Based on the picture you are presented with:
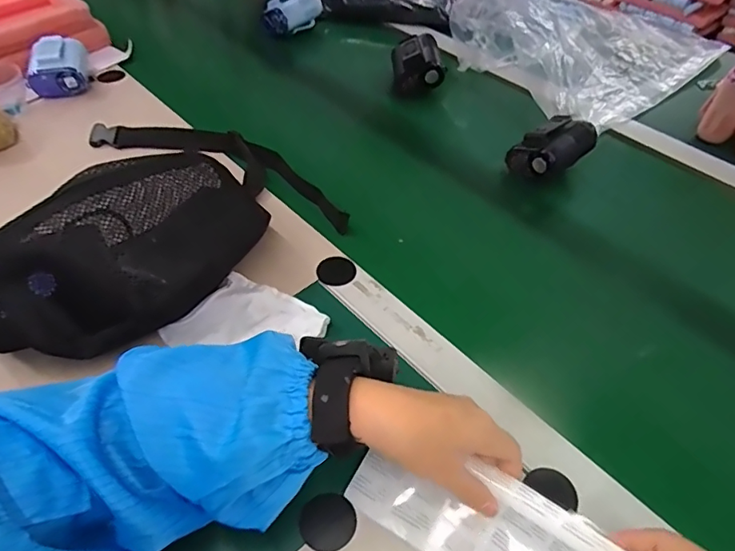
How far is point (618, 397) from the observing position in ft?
1.725

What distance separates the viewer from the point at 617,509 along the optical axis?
0.336 meters

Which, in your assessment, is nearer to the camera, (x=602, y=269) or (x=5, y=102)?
(x=602, y=269)

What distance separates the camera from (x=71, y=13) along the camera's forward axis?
2.581ft

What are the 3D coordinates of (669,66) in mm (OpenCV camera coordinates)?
(463, -318, 784)

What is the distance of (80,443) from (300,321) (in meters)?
0.202

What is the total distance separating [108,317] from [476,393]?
0.297m

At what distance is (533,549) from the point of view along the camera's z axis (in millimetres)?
311

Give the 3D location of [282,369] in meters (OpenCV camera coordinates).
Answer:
(-0.051, 0.057, 0.302)

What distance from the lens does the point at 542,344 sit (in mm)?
584

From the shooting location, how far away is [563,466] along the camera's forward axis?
358mm

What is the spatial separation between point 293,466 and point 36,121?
0.648m

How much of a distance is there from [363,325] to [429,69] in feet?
1.392

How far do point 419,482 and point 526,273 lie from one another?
34.6 centimetres

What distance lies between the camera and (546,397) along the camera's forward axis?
562 mm

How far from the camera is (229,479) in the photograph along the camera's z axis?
277mm

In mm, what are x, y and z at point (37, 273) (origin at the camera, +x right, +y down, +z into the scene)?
(-257, 0, 400)

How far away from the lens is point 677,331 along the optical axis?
513mm

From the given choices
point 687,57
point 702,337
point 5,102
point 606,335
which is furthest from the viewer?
point 687,57

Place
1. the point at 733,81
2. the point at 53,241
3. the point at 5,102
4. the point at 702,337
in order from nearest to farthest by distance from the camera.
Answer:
the point at 53,241 < the point at 702,337 < the point at 733,81 < the point at 5,102

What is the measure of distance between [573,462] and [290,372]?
0.722ft

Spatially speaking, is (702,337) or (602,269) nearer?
(702,337)

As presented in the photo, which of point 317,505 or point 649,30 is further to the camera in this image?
point 649,30
